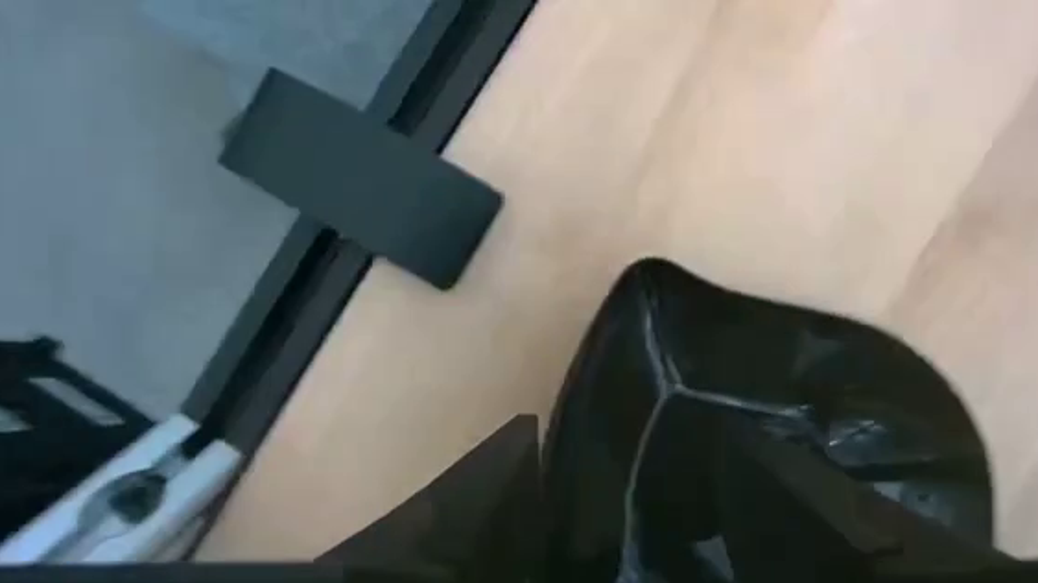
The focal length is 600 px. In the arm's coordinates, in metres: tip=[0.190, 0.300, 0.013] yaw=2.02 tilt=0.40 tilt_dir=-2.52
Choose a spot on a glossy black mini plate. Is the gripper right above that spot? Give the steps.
Glossy black mini plate: pixel (799, 399)
Where the gripper would land: (631, 439)
Offset right in the picture ≈ 0.029 m
Offset up in the picture ≈ 0.008 m
Picture right, in the arm's axes = (cos(yaw), sin(yaw)) = (cos(2.02), sin(2.02)) = (-0.434, 0.901)
Picture up, in the arm's axes = (-sin(yaw), cos(yaw)) = (-0.901, -0.434)
Move = offset right · picture right + offset up · picture up = 0.029 · (-0.434, 0.901) + 0.008 · (-0.901, -0.434) = (-0.020, 0.023) m
Goal = tip + move = (0.190, 0.300) + (-0.020, 0.023) = (0.170, 0.323) m
Length of the move = √((-0.020)² + 0.023²) = 0.030 m
Lined up (within 0.02 m)? 0.030 ≥ 0.02, so no
